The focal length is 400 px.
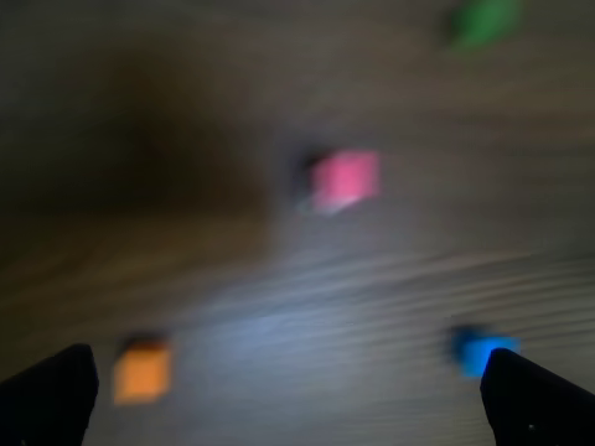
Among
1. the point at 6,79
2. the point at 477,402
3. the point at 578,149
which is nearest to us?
the point at 6,79

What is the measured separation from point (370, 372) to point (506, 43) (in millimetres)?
286

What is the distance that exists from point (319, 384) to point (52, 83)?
0.918ft

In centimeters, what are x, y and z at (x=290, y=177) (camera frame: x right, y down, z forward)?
(-0.5, -3.3, 29.2)

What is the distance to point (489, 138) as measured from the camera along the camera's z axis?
326 mm

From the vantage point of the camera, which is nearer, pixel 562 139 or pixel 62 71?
pixel 62 71

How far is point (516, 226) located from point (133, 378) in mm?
310

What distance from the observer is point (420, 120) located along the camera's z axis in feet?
1.030

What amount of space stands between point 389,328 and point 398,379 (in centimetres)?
4.0

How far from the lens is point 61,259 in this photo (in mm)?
259

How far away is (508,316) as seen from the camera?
329 millimetres

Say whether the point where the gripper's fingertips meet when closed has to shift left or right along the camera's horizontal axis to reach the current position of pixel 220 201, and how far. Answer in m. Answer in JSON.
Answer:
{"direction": "left", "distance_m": 0.051}

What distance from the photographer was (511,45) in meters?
0.334

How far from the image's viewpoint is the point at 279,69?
0.960 ft

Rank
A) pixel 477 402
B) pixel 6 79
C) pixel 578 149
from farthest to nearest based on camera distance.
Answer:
pixel 578 149, pixel 477 402, pixel 6 79

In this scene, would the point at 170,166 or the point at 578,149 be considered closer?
the point at 170,166

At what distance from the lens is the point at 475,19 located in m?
0.311

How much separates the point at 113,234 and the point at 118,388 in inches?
4.10

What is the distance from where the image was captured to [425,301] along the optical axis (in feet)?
1.030

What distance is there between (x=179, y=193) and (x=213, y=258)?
51mm

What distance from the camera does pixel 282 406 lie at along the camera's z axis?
291mm

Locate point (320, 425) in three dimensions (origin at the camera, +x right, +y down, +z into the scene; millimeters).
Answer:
(17, 150, 296)

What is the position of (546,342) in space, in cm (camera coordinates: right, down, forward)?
(20.6, 9.9, 33.7)

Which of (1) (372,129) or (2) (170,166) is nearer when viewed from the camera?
(2) (170,166)

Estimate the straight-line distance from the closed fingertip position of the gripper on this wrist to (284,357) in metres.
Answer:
0.204

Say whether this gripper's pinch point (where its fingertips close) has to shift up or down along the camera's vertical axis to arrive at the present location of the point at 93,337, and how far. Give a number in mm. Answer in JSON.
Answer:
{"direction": "down", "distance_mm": 41}

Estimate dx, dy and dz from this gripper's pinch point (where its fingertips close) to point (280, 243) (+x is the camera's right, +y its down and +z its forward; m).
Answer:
(-0.009, -0.021, 0.194)
